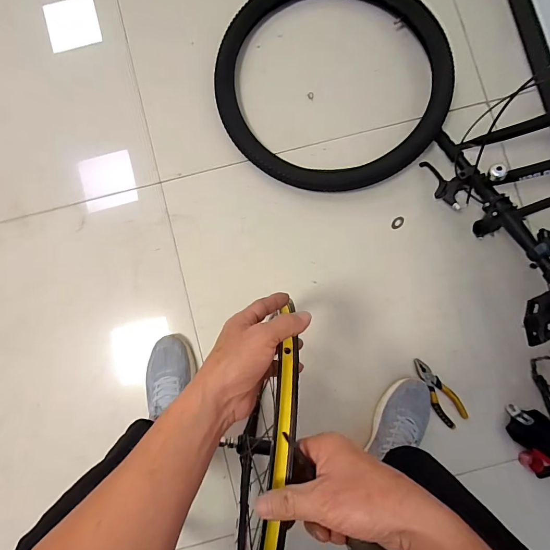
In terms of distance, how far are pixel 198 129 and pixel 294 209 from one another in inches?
11.70

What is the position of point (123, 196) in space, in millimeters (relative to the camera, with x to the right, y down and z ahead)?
(-352, -182, 806)

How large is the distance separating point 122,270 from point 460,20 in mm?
953

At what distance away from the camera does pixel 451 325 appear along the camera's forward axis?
817 millimetres

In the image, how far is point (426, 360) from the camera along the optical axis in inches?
31.76

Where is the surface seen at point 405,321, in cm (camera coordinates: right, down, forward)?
(30.1, 10.8, 82.2)

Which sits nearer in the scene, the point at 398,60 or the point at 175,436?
the point at 175,436

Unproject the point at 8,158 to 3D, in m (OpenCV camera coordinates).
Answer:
(-0.596, -0.260, 0.770)

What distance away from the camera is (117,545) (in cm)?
22.9

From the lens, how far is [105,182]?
2.649 ft

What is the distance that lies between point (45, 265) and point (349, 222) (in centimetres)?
69.7

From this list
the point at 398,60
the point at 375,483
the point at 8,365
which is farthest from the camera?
the point at 398,60

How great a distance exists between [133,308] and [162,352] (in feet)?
0.471

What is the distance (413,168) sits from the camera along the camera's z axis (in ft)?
2.667

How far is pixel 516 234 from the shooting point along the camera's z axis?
2.271ft

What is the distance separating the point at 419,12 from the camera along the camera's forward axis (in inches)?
30.67

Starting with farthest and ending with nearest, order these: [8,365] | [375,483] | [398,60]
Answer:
[398,60]
[8,365]
[375,483]

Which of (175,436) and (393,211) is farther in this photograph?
(393,211)

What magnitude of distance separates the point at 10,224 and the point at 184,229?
1.274ft

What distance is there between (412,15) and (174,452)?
94.7 centimetres

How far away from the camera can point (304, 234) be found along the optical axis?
82.4 cm

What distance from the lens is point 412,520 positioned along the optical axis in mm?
258
